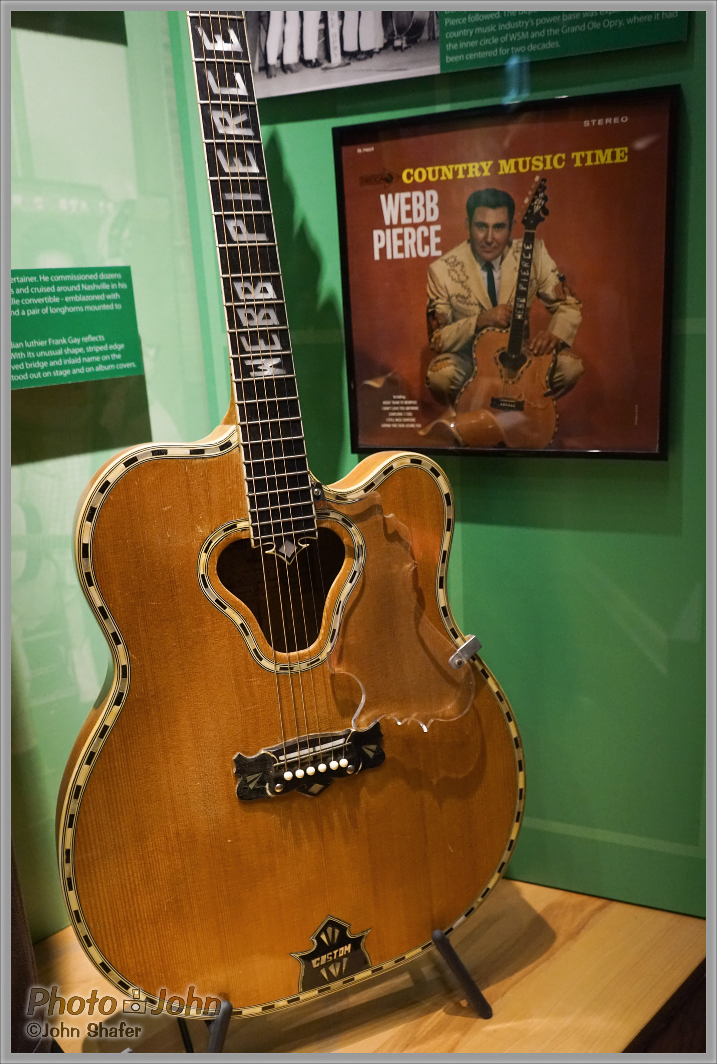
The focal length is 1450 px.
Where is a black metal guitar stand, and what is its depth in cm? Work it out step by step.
Position in the image: (440, 946)
Edges: (181, 1033), (470, 976)
Span in the image = √((470 - 181)² + (1033 - 976)²) = 295 px
Actual span ≈ 26.4 cm
Depth = focal length × actual span / span in the image = 1450 × 26.4 / 295 = 129.8 cm
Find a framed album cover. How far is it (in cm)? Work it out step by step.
Position in the image: (512, 278)
Edges: (464, 453), (557, 99)
Span in the image = √((557 - 464)² + (453 - 99)²) = 366 px
Actual span ≈ 34.0 cm
Depth = focal length × actual span / span in the image = 1450 × 34.0 / 366 = 134.7 cm
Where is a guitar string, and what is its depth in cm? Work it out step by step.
Position in the image: (232, 374)
Edges: (200, 12), (285, 767)
Span in the image = √((285 - 200)² + (767 - 12)²) = 760 px
Actual span ≈ 64.0 cm
Depth = focal length × actual span / span in the image = 1450 × 64.0 / 760 = 122.1 cm
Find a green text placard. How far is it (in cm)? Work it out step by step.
Position in the image: (550, 34)
Edges: (442, 41), (686, 24)
Span in the image = √((686 - 442)² + (41 - 24)²) = 245 px
Actual span ≈ 21.5 cm
Depth = focal length × actual span / span in the image = 1450 × 21.5 / 245 = 127.2 cm
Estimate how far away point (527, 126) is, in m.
1.307
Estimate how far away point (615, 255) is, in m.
1.304
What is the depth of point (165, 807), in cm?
119.7
